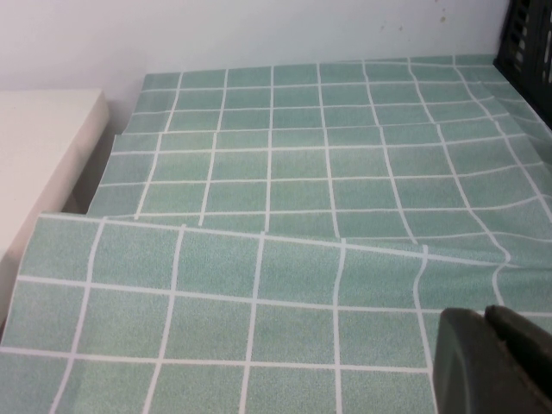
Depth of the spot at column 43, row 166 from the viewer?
Approx. 0.466 m.
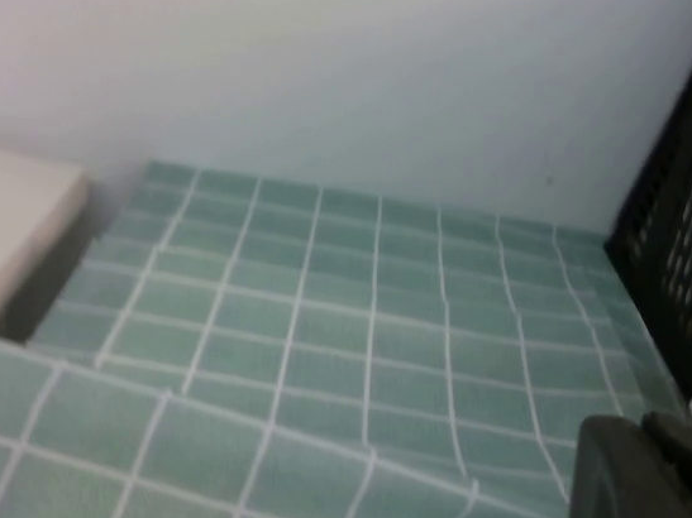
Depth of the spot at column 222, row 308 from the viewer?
Approx. 0.482 m.
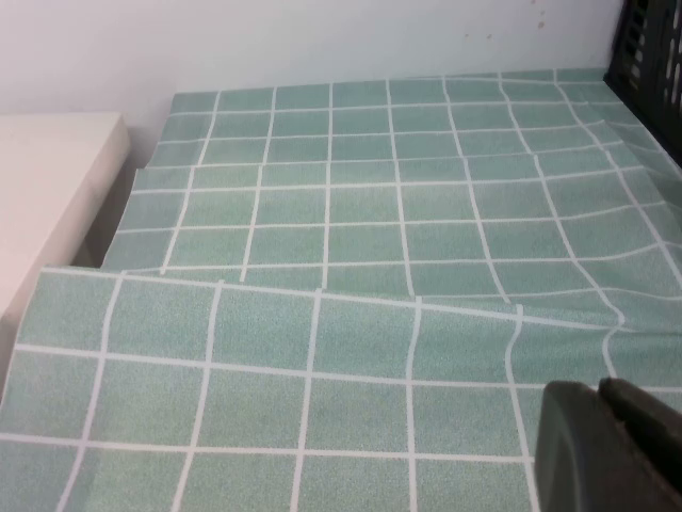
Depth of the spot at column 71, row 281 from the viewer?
Approx. 0.325 m.
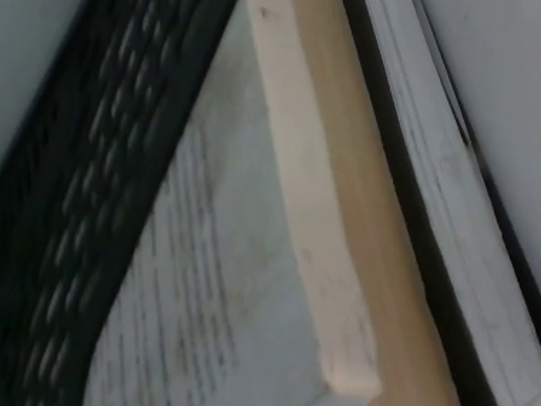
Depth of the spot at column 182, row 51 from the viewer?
Approx. 0.247 m.
